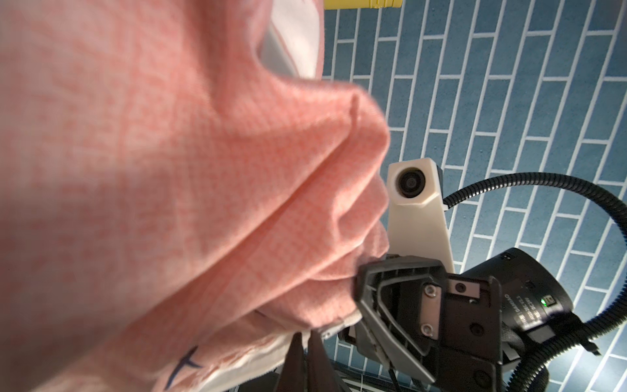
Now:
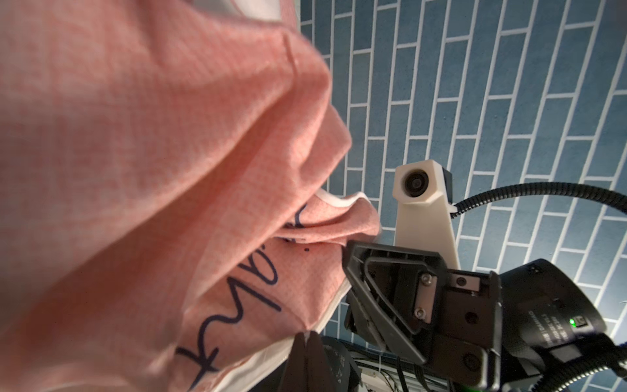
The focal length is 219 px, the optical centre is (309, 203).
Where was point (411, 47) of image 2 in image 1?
[408, 79]
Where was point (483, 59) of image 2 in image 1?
[472, 98]
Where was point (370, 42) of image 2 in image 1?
[369, 69]
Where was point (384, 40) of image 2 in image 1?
[383, 69]
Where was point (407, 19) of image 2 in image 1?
[405, 52]
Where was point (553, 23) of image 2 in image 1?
[533, 74]
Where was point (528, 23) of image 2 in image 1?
[512, 71]
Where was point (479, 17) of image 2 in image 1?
[470, 60]
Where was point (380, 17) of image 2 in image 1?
[381, 47]
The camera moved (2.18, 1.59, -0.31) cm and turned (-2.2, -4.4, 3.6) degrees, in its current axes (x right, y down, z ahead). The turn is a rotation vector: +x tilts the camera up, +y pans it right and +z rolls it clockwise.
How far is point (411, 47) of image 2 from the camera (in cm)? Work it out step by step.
Same point in image 1: (408, 79)
Lens distortion: small, but non-square pixels can throw off triangulation
Depth by eye ≈ 42.3 cm
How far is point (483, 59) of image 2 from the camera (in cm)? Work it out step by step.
Same point in image 1: (472, 98)
Lens distortion: small, but non-square pixels can throw off triangulation
Depth by eye ≈ 39.6 cm
